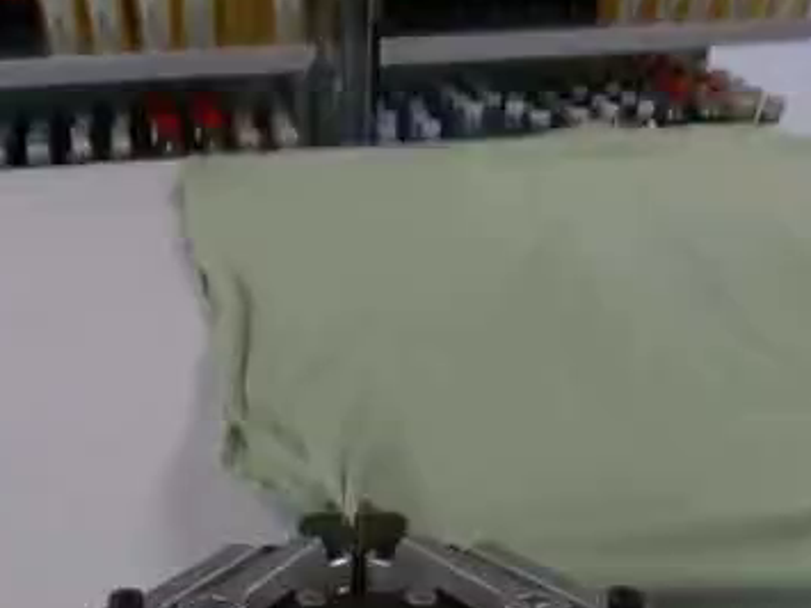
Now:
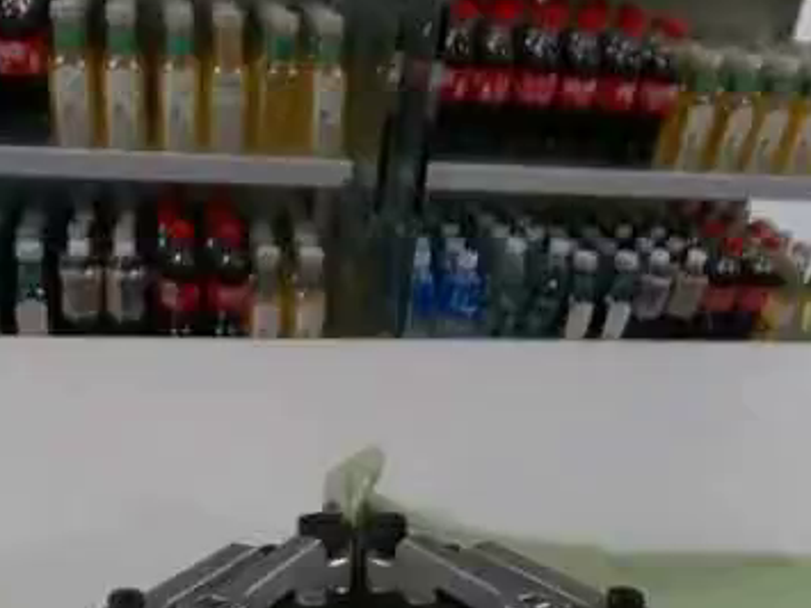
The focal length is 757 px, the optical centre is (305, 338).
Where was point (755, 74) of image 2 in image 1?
out of view
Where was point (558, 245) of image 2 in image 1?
[513, 107]
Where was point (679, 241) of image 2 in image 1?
[631, 95]
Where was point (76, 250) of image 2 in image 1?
[79, 148]
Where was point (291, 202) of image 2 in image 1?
[271, 96]
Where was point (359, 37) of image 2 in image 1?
out of view
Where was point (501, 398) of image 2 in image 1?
[385, 180]
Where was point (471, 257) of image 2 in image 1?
[435, 125]
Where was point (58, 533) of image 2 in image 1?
[71, 261]
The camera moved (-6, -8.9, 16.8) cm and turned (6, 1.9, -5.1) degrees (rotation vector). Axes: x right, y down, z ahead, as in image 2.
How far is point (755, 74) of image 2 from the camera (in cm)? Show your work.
Match in image 1: out of view, so can't triangulate
Estimated depth ≈ 122.2 cm
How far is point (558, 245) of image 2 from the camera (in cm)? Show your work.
Match in image 1: (513, 107)
Lens distortion: small
Corrected for the turn = (513, 107) rotated by (-6, -1.9, 5.1) degrees = (497, 210)
Disparity in x = 497 − 558 = -61 px
Pixels from centre = 497 − 305 = 192 px
Depth = (focal length × move right − pixels from centre × move ahead) / disparity = (757 × (-6) − 192 × 16.8) / (-61) = (-4542 − 3225.6) / (-61) = -7767.6 / (-61) = 127.3 cm
